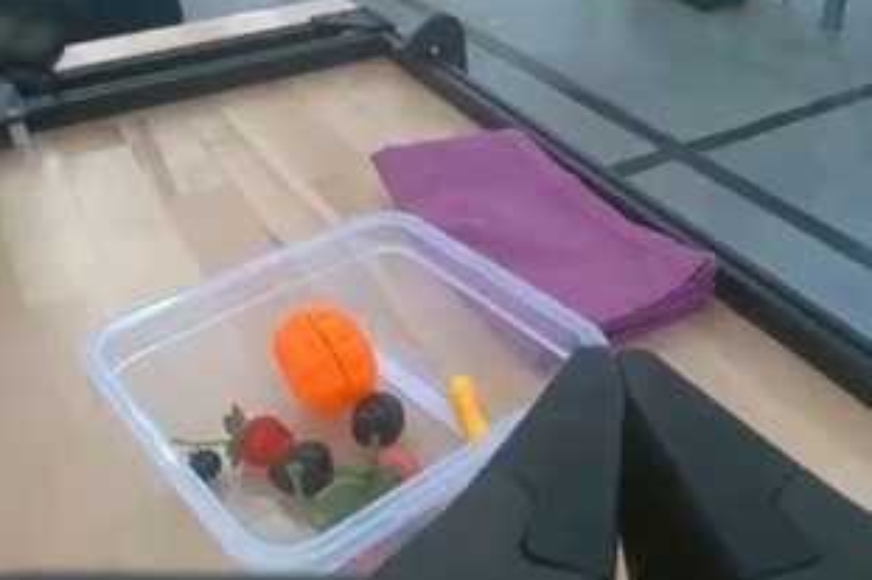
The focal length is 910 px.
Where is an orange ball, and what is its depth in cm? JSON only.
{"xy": [326, 362], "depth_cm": 41.1}
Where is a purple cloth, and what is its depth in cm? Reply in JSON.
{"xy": [475, 183], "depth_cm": 60.0}
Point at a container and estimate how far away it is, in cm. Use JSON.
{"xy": [458, 320], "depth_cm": 45.2}
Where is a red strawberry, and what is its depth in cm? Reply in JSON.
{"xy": [264, 444], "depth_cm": 39.6}
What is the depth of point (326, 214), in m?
0.598
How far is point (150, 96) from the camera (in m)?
0.743
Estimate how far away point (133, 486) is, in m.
0.401
